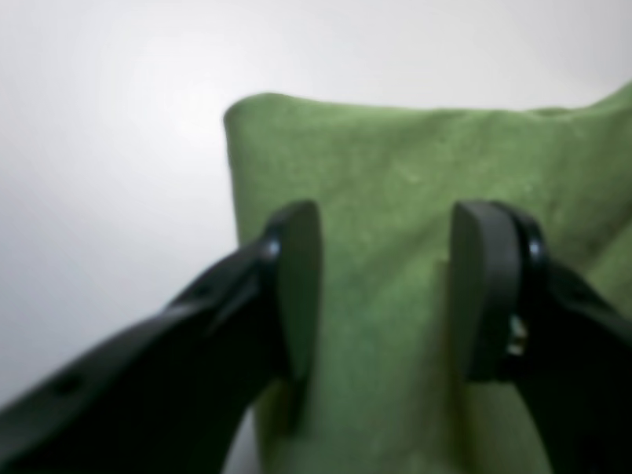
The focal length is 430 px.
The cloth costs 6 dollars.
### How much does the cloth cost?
6 dollars

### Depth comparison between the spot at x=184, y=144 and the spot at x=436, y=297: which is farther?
The spot at x=184, y=144

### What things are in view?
a cloth, two gripper fingers and a pale surface

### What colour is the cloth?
The cloth is green.

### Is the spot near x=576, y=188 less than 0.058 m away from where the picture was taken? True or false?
False

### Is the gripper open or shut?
open

